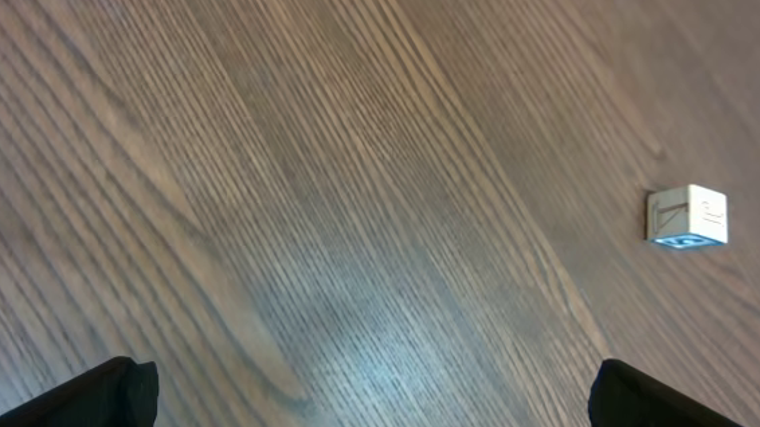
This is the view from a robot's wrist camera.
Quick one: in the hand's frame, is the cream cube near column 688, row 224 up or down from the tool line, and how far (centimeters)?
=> Move 3.6 cm down.
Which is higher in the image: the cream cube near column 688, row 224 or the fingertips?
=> The cream cube near column 688, row 224 is higher in the image.
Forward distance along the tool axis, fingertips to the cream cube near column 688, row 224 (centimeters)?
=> About 15.8 cm.
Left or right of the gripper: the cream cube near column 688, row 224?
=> I'd say right.
